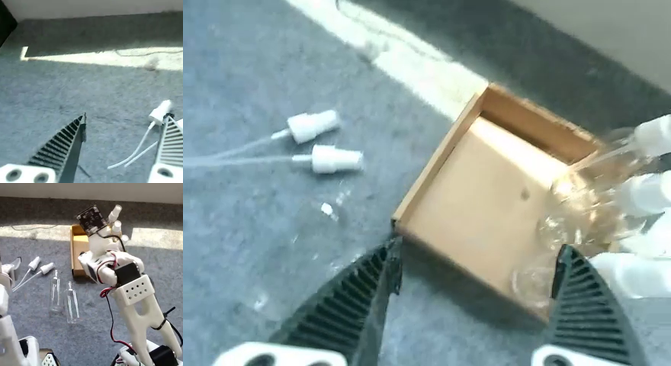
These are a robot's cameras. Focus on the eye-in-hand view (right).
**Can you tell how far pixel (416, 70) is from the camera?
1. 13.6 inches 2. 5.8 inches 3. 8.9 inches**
1.

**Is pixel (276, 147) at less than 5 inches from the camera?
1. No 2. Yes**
1.

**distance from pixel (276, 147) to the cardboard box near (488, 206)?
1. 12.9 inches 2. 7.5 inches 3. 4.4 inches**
2.

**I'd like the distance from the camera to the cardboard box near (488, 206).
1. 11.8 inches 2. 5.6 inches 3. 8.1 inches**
1.

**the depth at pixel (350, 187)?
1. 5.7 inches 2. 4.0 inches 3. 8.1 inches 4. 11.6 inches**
4.

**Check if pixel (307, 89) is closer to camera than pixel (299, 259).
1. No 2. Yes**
1.

